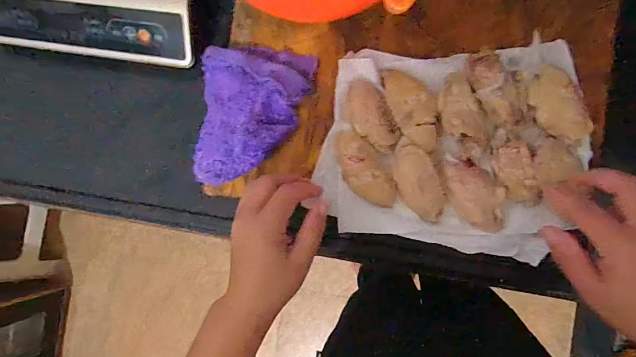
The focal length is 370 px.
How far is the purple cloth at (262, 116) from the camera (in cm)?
36.9
